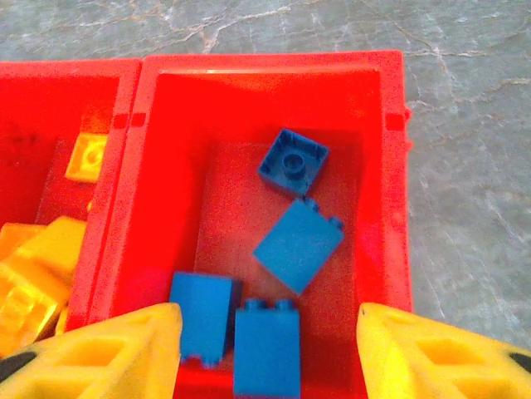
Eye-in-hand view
Reading the image line by line, starting at the top like a page of text, which of the blue block at [207, 299] or the small blue plastic brick at [294, 161] comes earlier? The small blue plastic brick.
Which is nearer the right edge of the frame, the blue block at [207, 299] or the small blue plastic brick at [294, 161]? The small blue plastic brick.
If a robot misplaced the blue block at [207, 299] onto the small blue plastic brick at [294, 161]'s location, which direction in the image fixes it, left or right? Left.
